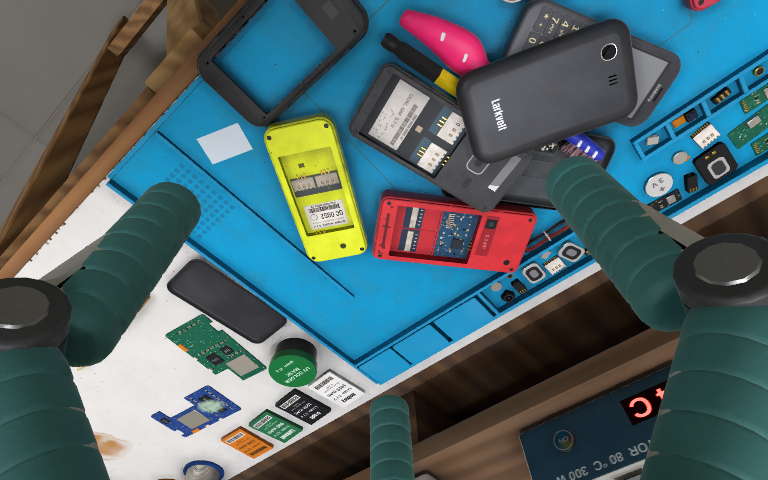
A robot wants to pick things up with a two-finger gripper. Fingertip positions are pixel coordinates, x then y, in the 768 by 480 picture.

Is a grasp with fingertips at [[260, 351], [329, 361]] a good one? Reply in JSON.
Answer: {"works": true}

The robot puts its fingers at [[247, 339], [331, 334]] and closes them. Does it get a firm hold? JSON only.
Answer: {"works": false, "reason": "slips"}

